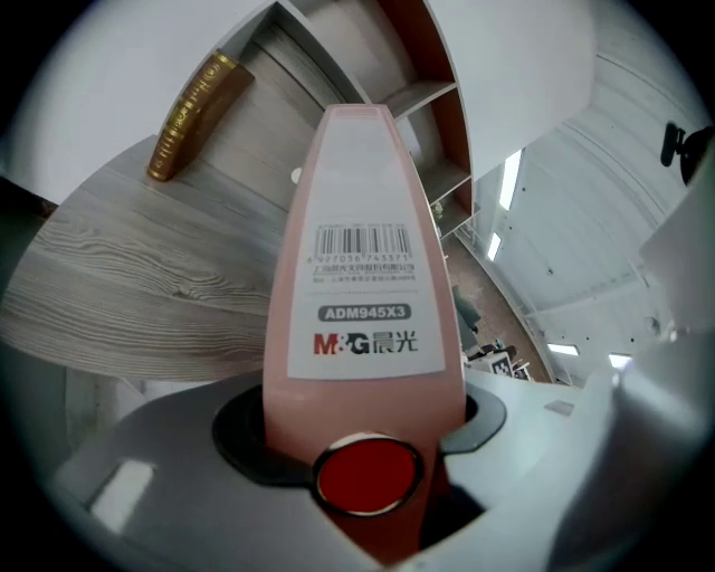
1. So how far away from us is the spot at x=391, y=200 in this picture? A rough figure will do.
8 cm
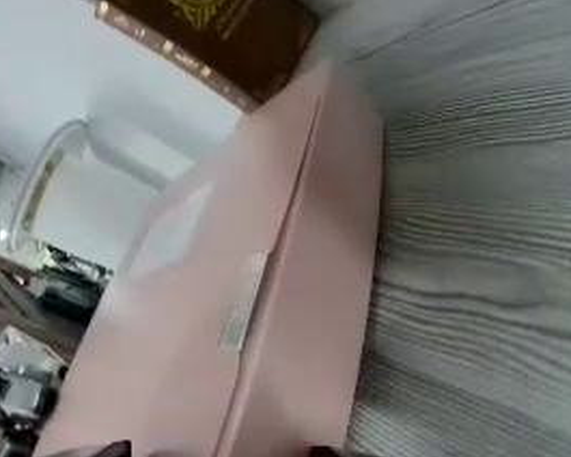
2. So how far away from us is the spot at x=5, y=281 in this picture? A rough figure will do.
248 cm
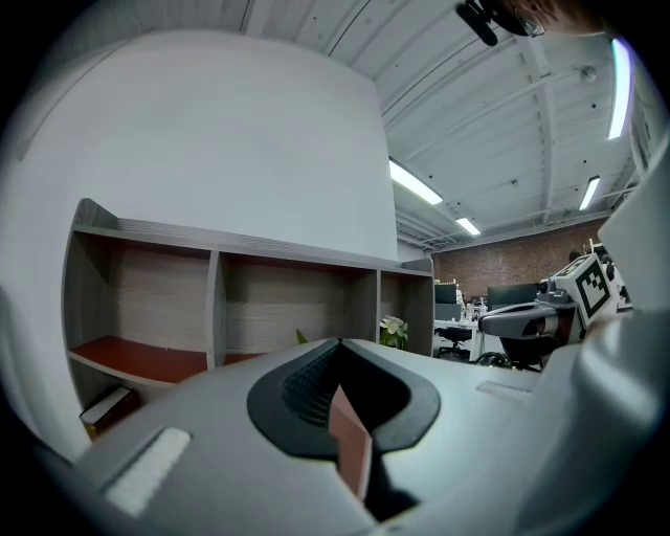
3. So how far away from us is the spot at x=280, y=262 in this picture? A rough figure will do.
28 cm
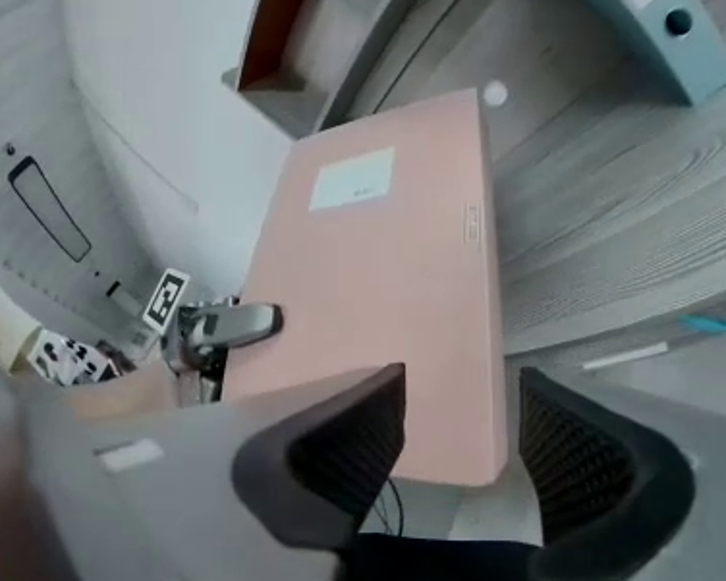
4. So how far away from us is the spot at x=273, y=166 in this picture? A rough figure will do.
95 cm
